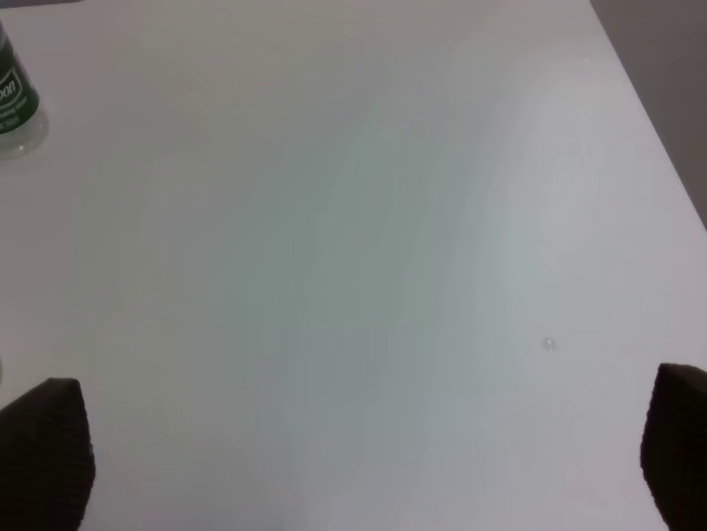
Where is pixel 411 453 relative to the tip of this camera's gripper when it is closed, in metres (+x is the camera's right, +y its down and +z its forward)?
(0.026, 0.063, 0.221)

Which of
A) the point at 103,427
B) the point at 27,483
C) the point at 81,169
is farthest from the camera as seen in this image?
the point at 81,169

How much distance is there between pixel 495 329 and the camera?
385 millimetres

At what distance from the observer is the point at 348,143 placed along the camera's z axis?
0.478m

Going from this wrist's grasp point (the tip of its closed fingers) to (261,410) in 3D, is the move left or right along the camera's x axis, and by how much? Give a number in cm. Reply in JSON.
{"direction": "left", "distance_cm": 5.2}

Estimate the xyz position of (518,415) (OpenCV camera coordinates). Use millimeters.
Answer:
(89, 77, 354)

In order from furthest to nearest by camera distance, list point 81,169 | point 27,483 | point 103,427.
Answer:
point 81,169
point 103,427
point 27,483

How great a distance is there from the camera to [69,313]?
391 millimetres

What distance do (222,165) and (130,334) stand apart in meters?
0.141

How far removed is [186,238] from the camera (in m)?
0.425

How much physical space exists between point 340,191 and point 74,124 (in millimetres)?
205

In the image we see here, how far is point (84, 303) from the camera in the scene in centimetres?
39.5

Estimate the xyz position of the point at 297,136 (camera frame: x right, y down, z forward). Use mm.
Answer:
(-38, -96, 482)

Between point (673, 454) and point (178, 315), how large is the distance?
0.317 m

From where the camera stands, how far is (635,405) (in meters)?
0.358

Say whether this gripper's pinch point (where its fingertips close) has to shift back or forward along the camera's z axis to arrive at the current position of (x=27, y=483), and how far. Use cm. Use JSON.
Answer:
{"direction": "back", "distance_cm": 2.2}

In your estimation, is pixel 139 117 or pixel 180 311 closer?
pixel 180 311

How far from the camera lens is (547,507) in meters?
0.325

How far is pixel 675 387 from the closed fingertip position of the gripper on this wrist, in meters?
0.051

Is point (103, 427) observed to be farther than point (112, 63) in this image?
No

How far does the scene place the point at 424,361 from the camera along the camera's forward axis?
0.373 m

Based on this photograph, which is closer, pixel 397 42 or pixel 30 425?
pixel 30 425

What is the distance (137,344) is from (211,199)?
0.376ft

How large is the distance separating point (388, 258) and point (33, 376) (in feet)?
0.698

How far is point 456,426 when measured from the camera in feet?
1.147

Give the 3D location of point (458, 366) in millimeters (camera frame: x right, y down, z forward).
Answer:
(60, 54, 371)

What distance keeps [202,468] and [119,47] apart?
36.6 centimetres
